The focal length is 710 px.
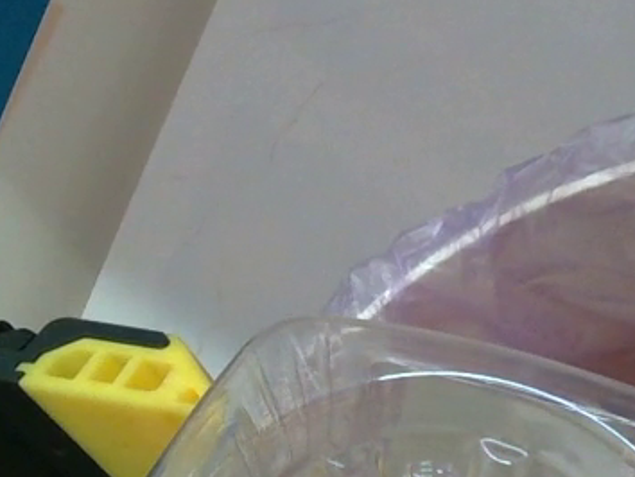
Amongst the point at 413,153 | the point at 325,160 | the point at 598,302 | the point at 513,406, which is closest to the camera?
the point at 513,406

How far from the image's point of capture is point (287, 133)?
661 mm

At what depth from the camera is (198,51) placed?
0.79m

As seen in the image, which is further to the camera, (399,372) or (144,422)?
(144,422)

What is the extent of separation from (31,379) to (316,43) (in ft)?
1.74

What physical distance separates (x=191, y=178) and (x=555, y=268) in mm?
607

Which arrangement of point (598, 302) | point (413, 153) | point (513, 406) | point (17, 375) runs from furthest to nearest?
point (413, 153)
point (17, 375)
point (598, 302)
point (513, 406)

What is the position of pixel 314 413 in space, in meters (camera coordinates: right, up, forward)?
(0.000, -0.020, 0.080)

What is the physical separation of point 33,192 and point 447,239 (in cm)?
70.2

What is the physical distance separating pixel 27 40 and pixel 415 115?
409 millimetres

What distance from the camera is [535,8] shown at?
52.4 centimetres

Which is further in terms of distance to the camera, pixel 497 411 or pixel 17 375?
pixel 17 375

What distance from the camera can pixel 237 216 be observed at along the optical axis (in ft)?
2.21

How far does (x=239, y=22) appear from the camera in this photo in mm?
759

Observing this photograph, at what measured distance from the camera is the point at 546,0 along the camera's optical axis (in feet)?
1.71

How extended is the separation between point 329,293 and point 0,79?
403 millimetres

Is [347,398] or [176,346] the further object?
[176,346]

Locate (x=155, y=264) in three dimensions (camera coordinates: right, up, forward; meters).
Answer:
(-0.161, -0.028, 0.735)

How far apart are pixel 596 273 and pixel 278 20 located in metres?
0.61

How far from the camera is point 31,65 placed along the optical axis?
0.75 m

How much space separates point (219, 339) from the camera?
64.3 centimetres

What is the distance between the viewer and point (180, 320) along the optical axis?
0.69m

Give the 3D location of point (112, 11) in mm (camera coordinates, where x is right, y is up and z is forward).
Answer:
(-213, 237, 787)
